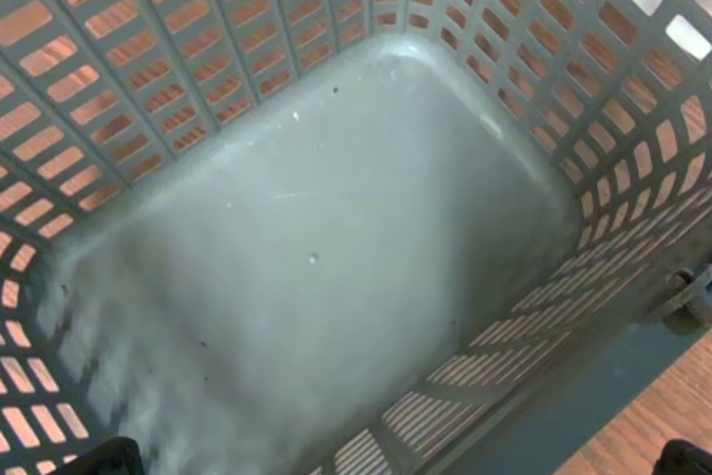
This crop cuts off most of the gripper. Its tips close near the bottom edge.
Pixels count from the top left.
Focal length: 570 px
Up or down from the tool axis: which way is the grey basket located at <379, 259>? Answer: You'd move down.
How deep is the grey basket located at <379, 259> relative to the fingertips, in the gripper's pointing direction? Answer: Close to 0.295 m.
